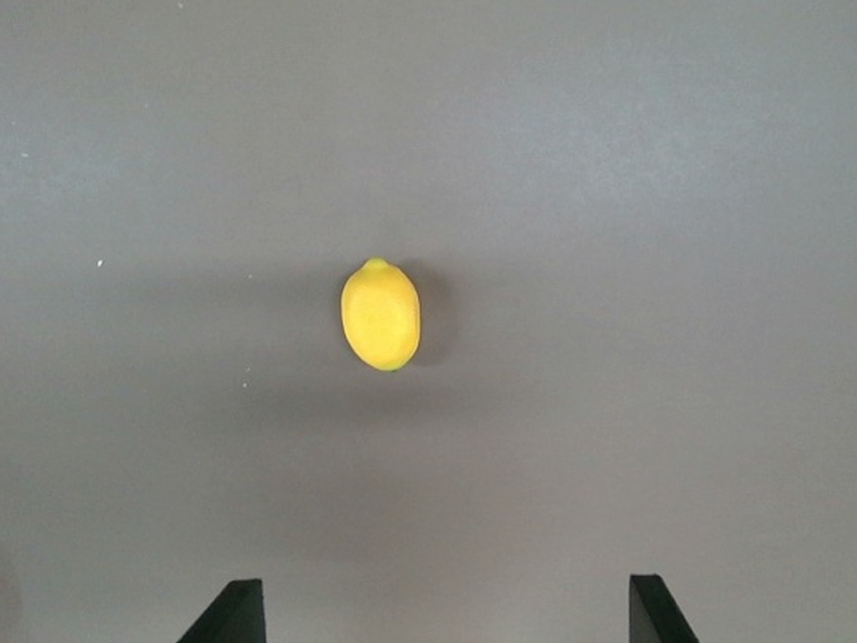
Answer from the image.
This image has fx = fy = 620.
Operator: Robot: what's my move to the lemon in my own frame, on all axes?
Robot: 7.0cm left, 7.3cm up, 32.8cm forward
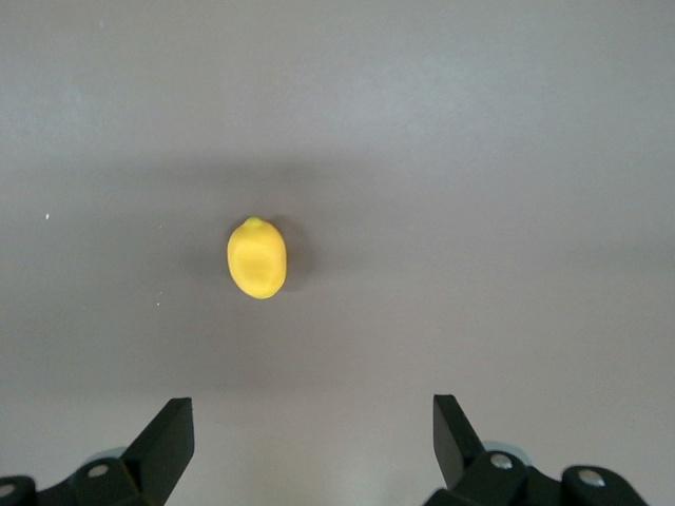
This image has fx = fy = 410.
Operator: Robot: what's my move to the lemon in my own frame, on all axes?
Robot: 7.4cm left, 3.6cm up, 26.9cm forward
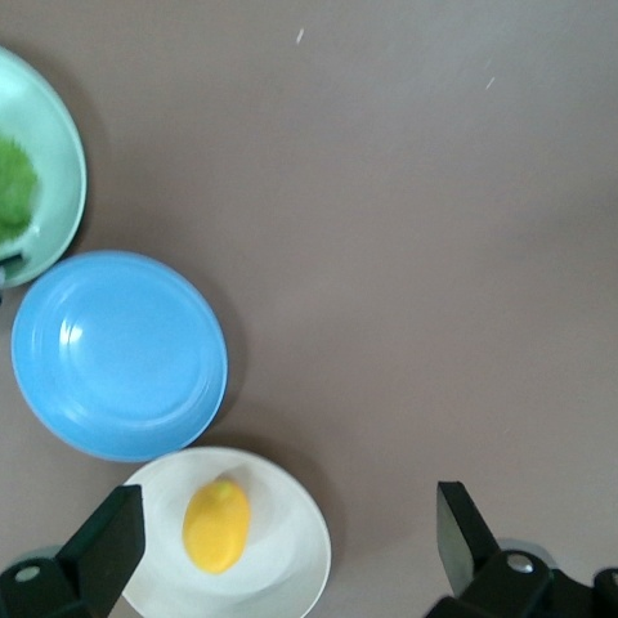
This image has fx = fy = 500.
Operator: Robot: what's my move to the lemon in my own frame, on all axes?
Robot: 8.3cm left, 15.9cm down, 26.2cm forward
